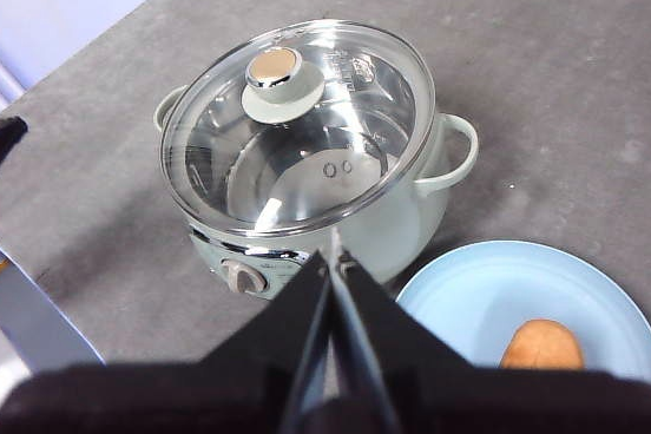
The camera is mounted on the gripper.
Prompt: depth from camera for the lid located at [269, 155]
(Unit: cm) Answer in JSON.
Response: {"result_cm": 54.4}

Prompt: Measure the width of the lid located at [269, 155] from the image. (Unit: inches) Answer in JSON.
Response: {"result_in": 9.2}

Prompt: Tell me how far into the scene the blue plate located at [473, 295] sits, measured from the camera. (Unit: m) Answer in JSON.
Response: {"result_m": 0.448}

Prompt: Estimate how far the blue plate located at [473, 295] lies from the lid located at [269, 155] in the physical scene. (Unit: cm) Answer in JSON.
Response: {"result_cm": 23.8}

